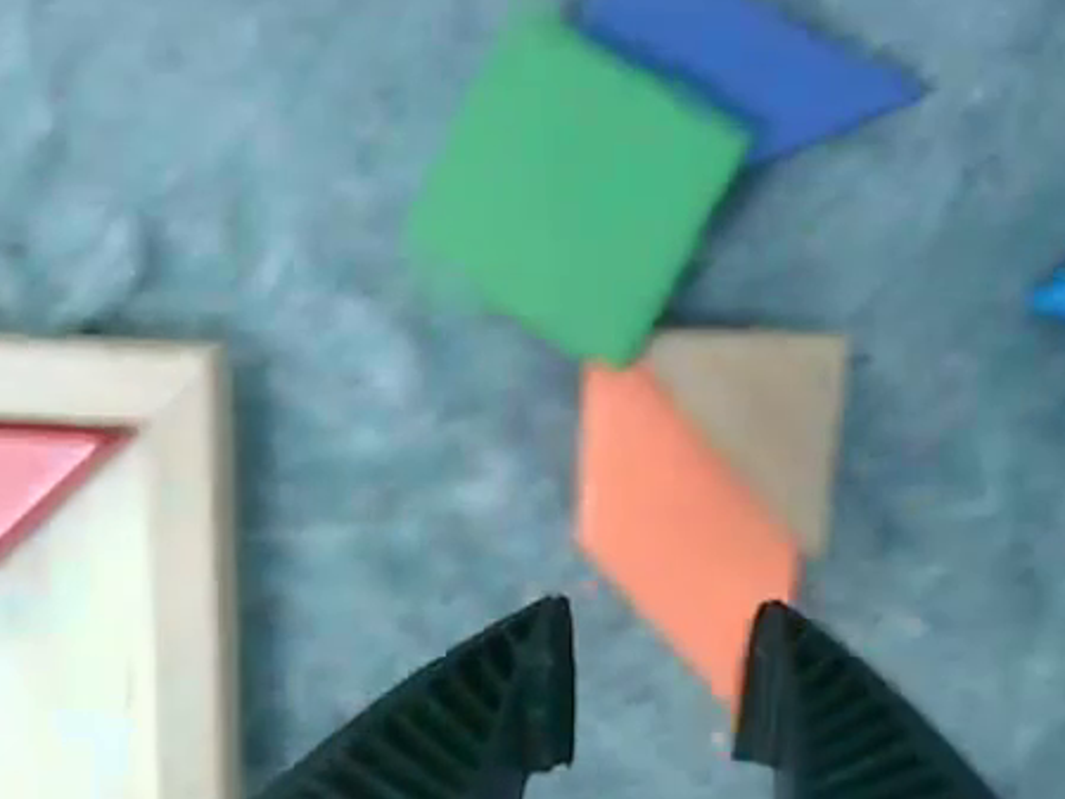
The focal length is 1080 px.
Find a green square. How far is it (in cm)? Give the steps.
Position in the image: (575, 183)
Edge pixels: (503, 312), (640, 71)
Apparent span = sqrt((640 - 503)^2 + (312 - 71)^2) = 277 px
Real span: about 3.7 cm
Depth = focal length * real span / apparent span = 1080 * 3.7 / 277 = 14.4 cm
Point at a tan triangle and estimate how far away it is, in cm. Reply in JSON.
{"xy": [764, 394], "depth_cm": 16.2}
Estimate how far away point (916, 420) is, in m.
0.171
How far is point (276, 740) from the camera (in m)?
0.178
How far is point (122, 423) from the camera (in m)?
0.156
